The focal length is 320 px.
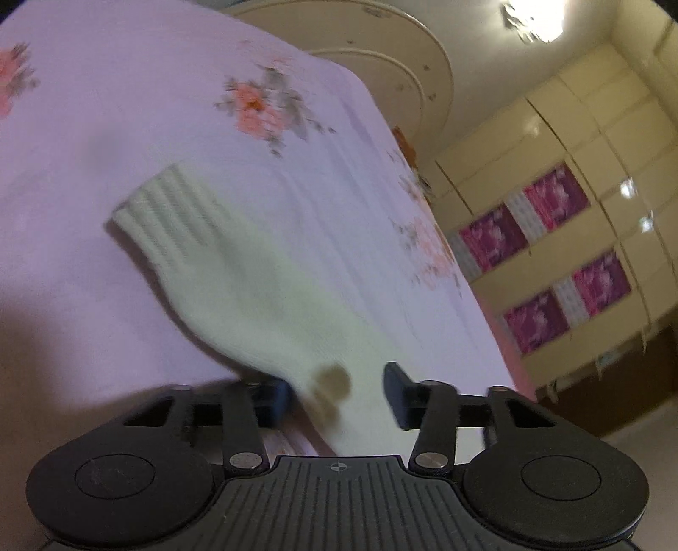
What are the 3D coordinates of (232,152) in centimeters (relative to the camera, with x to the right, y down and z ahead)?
(-7.0, -9.4, 18.3)

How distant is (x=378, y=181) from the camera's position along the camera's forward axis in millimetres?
331

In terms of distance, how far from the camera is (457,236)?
2361mm

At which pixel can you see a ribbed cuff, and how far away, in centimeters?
[169,211], 11.0 centimeters

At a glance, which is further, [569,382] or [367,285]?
[569,382]

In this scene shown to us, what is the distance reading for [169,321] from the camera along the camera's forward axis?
4.28 inches

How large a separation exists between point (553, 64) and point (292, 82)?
99.29 inches

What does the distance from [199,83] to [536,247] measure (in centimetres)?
247.3

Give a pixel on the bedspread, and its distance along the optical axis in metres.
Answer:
[127, 106], 0.122 metres

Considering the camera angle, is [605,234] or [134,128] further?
[605,234]

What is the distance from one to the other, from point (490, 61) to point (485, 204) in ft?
3.75

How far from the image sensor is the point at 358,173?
11.96 inches

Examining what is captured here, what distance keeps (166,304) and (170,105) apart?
13.5 cm

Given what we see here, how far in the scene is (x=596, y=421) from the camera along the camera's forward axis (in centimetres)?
231.6

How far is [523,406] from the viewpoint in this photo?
82mm

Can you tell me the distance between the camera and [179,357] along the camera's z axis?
0.350 ft

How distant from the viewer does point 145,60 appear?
0.14 metres

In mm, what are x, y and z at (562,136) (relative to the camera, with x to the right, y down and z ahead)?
(1688, -1226, 1759)

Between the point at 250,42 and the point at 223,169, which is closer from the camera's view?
the point at 223,169
